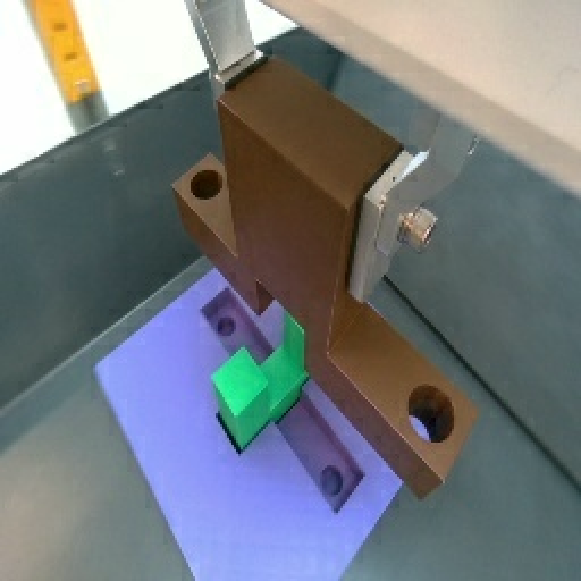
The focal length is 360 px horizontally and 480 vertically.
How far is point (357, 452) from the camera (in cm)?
28.8
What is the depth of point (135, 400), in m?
0.301
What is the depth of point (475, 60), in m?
0.062
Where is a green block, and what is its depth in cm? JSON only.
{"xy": [241, 384], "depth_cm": 25.4}
